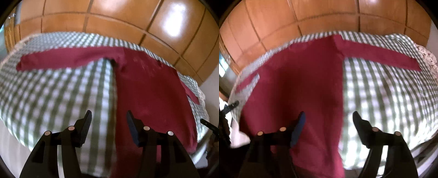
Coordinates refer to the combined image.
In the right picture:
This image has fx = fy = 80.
> So how far away from us is the point at (356, 26) in this picture?
Maybe 41.2 cm.
> Please report the distance between the lens and the point at (298, 148).
Approximately 13.5 cm.
> If I'm looking through this camera, how far away is the point at (312, 104)?
That's 18.6 cm.
> Is the point at (347, 71) less than 9.4 cm from the camera? Reply YES or NO.
NO
